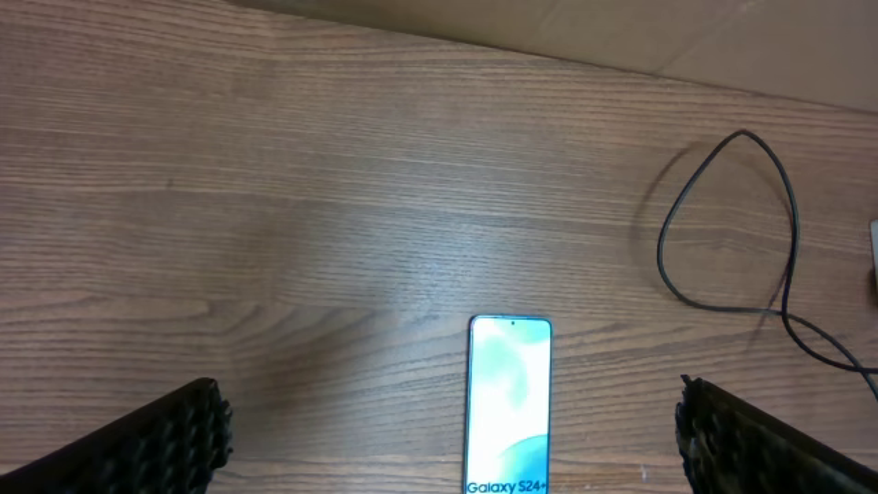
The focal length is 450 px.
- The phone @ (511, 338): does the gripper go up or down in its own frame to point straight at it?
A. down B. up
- A. down
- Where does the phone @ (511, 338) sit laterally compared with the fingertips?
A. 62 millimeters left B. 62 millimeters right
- B. 62 millimeters right
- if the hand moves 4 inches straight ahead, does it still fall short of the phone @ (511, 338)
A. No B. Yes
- B. Yes
